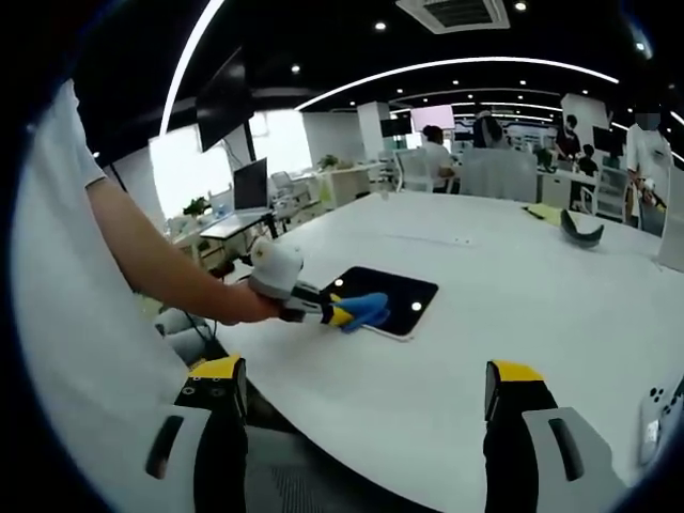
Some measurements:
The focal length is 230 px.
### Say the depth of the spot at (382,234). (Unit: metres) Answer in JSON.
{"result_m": 0.747}

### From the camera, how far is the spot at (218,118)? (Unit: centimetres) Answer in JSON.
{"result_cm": 77.5}

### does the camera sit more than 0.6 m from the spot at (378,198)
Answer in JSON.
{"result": true}

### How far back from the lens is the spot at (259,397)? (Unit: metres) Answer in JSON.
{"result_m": 0.276}

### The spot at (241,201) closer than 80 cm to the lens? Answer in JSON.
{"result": false}

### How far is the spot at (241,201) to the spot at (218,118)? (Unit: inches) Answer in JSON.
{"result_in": 18.5}

